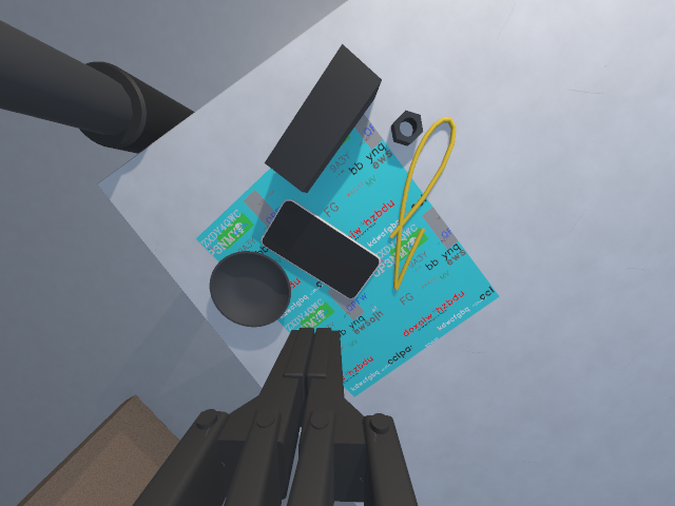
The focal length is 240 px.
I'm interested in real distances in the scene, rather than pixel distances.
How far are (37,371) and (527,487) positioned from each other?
2412 mm

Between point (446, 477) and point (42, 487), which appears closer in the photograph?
point (446, 477)

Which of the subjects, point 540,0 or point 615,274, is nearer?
point 540,0

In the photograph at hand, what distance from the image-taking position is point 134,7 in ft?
3.34

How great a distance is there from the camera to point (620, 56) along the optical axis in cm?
27.9

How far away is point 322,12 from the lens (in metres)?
1.02

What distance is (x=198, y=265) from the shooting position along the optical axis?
33.8 centimetres

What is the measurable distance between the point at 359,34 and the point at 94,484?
2011 millimetres

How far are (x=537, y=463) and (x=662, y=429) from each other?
0.21m

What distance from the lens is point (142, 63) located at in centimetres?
106.7

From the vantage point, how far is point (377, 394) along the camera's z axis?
0.39 metres

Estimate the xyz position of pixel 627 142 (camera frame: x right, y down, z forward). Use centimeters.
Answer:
(36.6, -13.9, 30.1)

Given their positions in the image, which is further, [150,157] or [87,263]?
[87,263]

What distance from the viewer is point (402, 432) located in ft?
1.34

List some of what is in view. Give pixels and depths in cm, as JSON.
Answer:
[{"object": "bowl", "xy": [250, 289], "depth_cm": 34.2}, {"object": "block", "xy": [324, 120], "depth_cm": 25.0}, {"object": "nut", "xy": [413, 123], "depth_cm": 28.7}, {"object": "phone", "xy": [320, 249], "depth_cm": 32.4}]

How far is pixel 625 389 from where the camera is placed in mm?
388

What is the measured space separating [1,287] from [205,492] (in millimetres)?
2228

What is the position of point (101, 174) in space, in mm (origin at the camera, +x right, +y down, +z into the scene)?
(-1166, -389, 1178)
